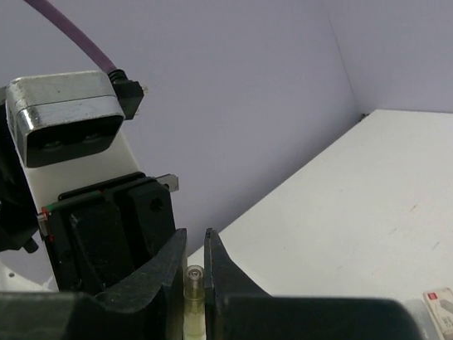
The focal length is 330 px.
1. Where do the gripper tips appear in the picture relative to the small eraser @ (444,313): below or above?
above
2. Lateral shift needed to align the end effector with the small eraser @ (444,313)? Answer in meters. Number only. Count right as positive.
+0.271
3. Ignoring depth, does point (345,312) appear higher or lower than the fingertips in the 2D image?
lower
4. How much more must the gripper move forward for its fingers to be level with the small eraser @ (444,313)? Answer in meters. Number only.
0.053
